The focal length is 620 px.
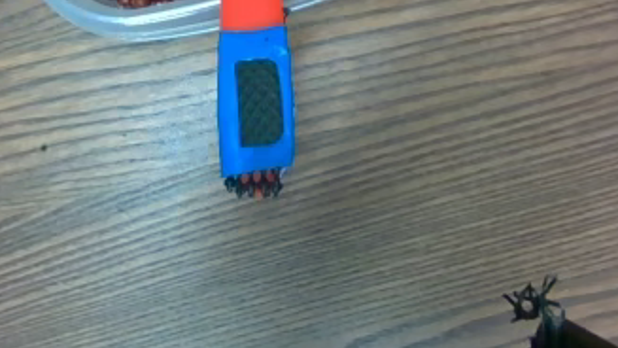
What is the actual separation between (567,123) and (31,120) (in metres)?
0.240

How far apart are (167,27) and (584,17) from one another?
0.608 ft

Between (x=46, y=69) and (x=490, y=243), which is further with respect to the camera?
(x=490, y=243)

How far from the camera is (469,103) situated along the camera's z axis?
279 mm

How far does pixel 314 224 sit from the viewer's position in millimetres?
282

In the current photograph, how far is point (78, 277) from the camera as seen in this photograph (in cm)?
27.8

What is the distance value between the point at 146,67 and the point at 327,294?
5.17 inches

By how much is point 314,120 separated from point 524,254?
111mm

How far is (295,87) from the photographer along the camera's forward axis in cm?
27.3

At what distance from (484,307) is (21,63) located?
9.33 inches

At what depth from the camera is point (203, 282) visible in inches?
11.10

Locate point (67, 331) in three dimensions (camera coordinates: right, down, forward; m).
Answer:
(-0.113, 0.074, 0.281)

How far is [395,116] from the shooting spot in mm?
278

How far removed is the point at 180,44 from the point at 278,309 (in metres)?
0.128

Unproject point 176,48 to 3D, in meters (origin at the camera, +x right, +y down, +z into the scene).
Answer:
(-0.060, -0.057, 0.268)

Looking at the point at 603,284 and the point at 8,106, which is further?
the point at 603,284

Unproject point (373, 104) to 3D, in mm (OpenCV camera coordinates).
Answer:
(28, -31, 276)

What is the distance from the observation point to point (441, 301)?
0.290 metres

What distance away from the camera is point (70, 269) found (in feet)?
0.910

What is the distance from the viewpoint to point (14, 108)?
0.266 m
